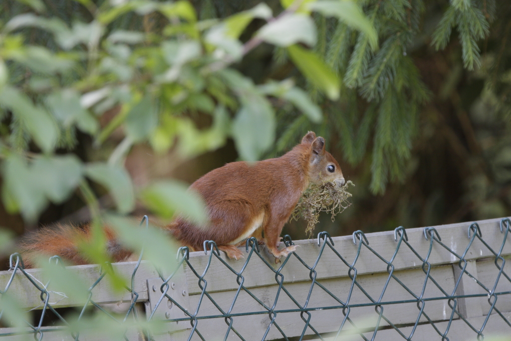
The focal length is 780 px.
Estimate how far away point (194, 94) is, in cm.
66.3
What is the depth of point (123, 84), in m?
0.67
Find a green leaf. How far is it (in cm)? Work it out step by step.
Pixel: (174, 200)
Opposite edges: (143, 189), (207, 215)
Apparent size = sqrt((207 - 143)^2 + (215 - 189)^2) = 69 px
Physical size ≈ 5.5 cm
Depth = focal length * physical size / apparent size = 780 * 5.5 / 69 = 62.2 cm
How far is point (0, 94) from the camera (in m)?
0.63
